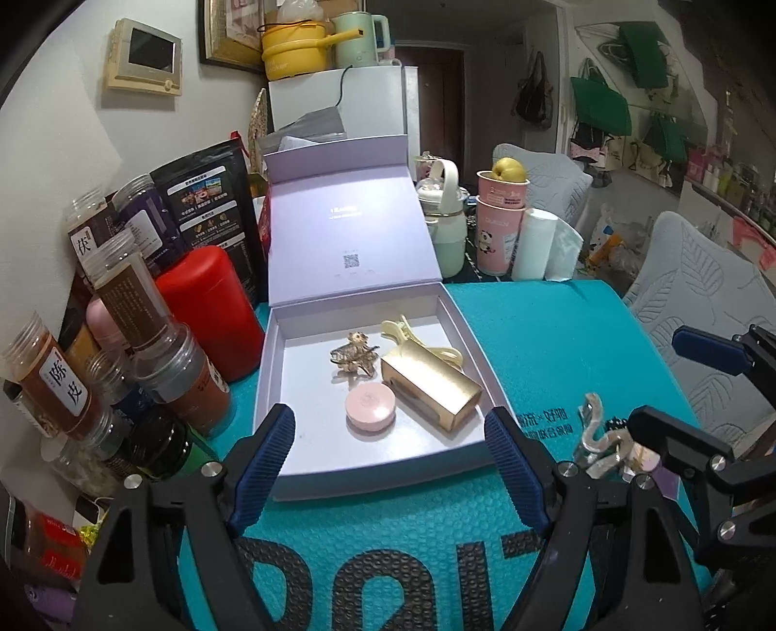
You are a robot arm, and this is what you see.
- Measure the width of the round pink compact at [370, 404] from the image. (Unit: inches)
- ~1.9 in
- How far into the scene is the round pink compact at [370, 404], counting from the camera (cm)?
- ~28.3 cm
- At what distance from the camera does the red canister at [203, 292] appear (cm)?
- ~26.6 cm
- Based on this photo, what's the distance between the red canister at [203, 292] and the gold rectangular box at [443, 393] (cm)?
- ~26.1 cm
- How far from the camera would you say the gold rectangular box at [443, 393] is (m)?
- ~0.269 m
